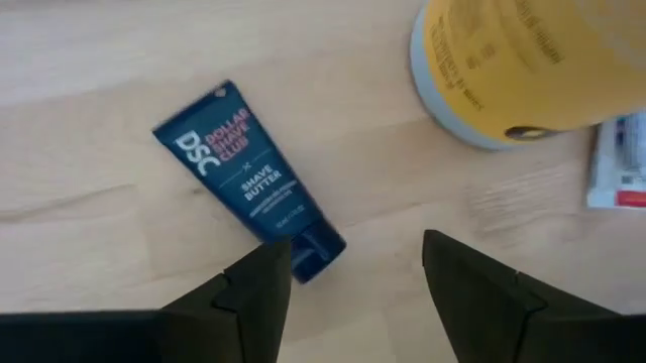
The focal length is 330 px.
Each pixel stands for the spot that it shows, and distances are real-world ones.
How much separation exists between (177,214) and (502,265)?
13.6 cm

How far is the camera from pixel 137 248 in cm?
14.9

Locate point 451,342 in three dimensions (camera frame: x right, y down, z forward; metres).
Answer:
(0.034, 0.043, 0.088)

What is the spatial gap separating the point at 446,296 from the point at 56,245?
16.1 cm

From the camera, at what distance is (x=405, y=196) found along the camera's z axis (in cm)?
17.9

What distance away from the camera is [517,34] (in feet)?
0.388

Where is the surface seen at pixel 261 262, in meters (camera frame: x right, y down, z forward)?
(-0.016, 0.019, 0.080)

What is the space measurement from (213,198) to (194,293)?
3.90 inches

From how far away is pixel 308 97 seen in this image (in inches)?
6.89

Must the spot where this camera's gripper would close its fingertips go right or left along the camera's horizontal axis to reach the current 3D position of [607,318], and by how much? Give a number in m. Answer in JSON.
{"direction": "right", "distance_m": 0.028}

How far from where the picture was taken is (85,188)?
0.485ft

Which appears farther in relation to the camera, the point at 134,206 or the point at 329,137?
the point at 329,137

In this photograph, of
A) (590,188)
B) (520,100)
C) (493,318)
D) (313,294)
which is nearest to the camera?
(493,318)

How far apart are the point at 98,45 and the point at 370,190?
0.501 ft

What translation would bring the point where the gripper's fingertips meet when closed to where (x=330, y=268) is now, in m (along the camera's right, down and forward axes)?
(-0.008, 0.023, 0.056)

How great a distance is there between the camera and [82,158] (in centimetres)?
14.9

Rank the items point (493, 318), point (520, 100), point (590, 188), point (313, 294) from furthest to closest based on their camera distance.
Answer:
point (590, 188) > point (313, 294) > point (520, 100) > point (493, 318)

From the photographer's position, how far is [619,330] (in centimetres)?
4.2

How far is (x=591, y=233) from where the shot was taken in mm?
202

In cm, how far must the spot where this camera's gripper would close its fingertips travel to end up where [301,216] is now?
4.0

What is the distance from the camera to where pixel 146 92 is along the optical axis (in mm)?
158

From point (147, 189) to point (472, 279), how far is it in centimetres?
14.2

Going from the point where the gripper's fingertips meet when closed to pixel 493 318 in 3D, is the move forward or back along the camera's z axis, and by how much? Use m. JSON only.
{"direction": "back", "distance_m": 0.041}

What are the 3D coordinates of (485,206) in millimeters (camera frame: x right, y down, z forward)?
(92, 12, 189)

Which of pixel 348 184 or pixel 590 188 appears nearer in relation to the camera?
pixel 348 184

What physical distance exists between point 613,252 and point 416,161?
0.142 m

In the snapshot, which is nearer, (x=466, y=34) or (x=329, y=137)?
(x=466, y=34)
